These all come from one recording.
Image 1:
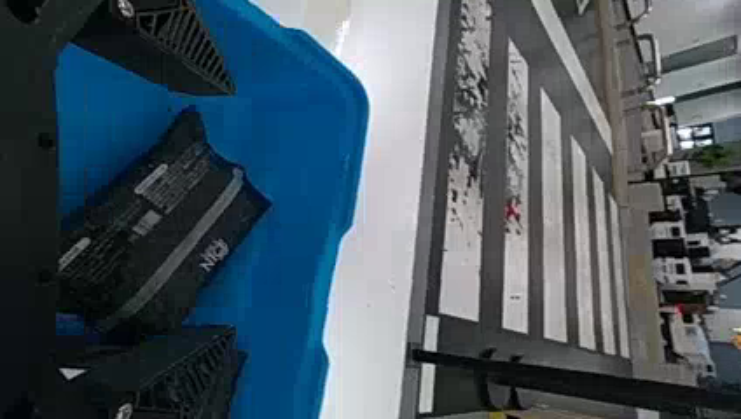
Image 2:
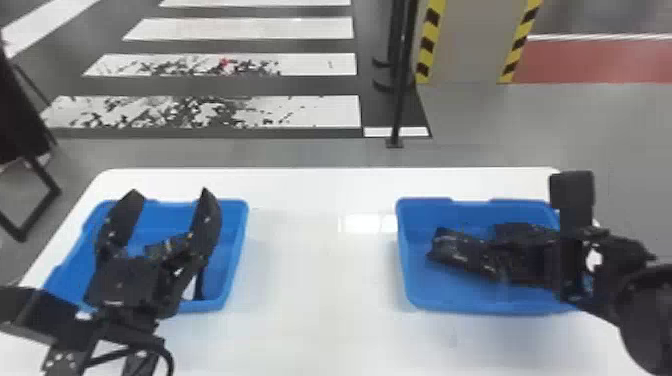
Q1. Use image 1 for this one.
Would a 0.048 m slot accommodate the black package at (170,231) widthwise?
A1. no

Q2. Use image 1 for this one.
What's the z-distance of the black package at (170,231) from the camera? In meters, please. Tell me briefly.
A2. Its depth is about 0.223 m.

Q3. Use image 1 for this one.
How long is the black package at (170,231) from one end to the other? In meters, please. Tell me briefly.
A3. 0.121 m.

